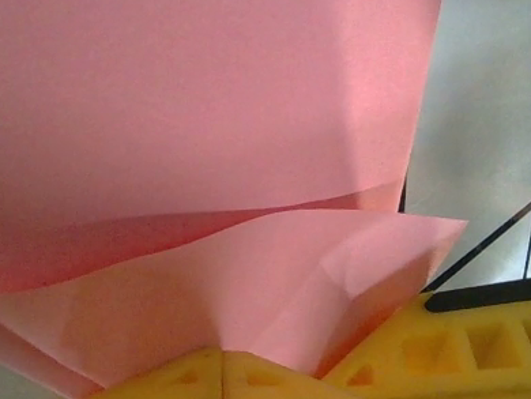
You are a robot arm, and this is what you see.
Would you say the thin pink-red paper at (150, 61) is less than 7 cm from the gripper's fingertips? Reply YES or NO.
YES
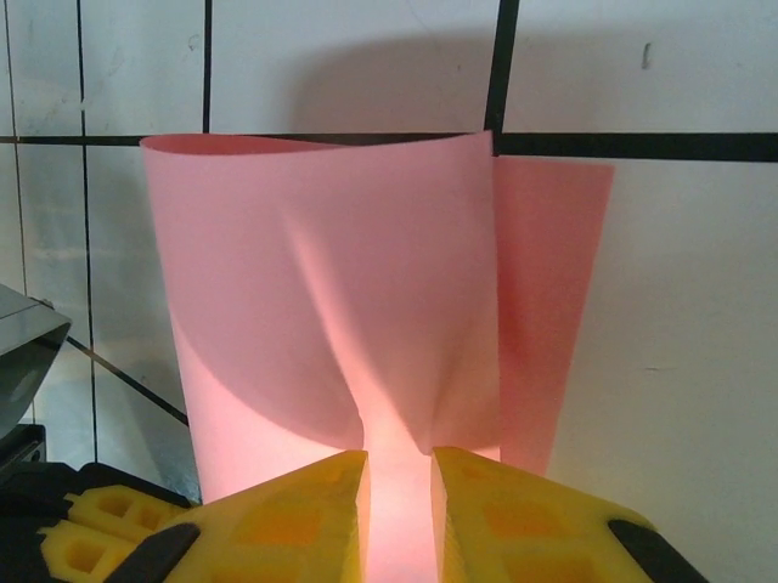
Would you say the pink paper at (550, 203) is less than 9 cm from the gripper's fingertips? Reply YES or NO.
YES
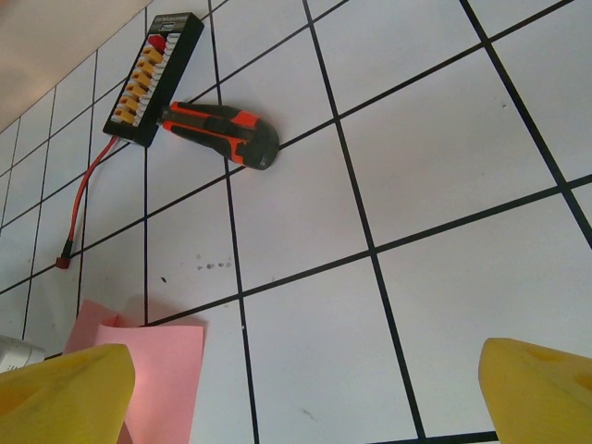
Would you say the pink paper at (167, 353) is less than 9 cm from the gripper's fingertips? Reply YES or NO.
NO
